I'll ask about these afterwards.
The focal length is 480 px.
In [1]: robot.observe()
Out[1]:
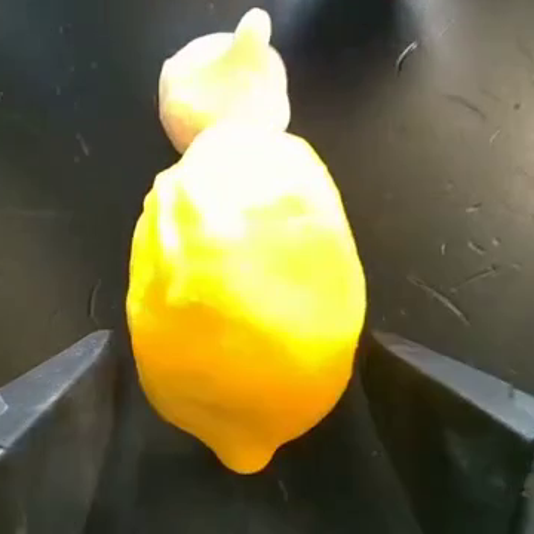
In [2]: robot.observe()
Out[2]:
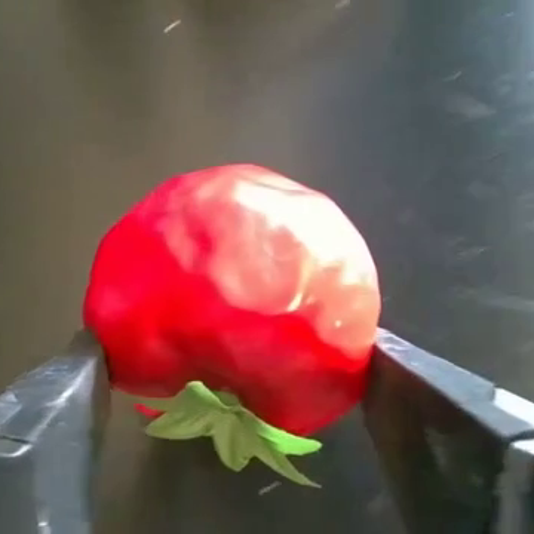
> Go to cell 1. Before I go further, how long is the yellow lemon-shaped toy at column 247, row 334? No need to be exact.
7 cm
